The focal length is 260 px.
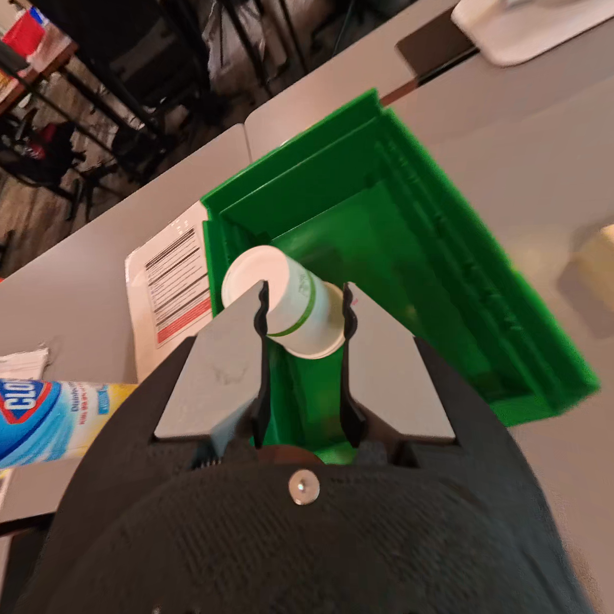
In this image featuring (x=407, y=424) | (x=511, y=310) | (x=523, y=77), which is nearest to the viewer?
(x=407, y=424)

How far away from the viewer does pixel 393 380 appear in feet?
0.25

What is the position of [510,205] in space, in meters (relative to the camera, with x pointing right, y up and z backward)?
(0.202, 0.101, -0.256)

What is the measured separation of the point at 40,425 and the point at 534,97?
608mm

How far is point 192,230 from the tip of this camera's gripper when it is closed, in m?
0.37

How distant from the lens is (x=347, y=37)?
163.5cm

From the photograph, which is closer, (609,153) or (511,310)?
(511,310)

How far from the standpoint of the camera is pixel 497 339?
18.9 centimetres

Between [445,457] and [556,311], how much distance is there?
23.9 cm

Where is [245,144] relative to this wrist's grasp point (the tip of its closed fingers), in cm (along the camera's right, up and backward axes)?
(-11.2, 28.1, -31.5)

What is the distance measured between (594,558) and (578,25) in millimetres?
498

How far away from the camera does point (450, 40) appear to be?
0.35 metres

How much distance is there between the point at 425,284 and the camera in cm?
26.2

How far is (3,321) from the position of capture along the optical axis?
64.1cm

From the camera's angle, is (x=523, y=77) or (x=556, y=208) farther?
(x=523, y=77)

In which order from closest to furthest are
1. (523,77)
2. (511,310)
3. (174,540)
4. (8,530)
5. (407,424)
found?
(174,540), (407,424), (511,310), (523,77), (8,530)

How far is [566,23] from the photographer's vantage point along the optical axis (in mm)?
289

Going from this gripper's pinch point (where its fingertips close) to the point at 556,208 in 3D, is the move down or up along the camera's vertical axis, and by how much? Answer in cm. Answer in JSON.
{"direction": "up", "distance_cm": 7.8}

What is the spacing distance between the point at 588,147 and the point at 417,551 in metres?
0.37

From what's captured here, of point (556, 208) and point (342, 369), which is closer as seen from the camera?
point (342, 369)

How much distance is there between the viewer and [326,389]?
27.1cm

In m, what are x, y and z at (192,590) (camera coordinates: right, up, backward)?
(-0.017, -0.042, -0.038)

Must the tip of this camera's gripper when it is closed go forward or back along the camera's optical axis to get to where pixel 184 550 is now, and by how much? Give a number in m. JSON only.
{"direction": "back", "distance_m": 0.111}

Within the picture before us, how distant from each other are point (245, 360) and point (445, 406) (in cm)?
6.0

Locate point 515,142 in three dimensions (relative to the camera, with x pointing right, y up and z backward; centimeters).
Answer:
(22.2, 17.6, -27.4)

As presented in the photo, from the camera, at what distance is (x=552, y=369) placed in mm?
145

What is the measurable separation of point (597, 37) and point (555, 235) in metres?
0.24
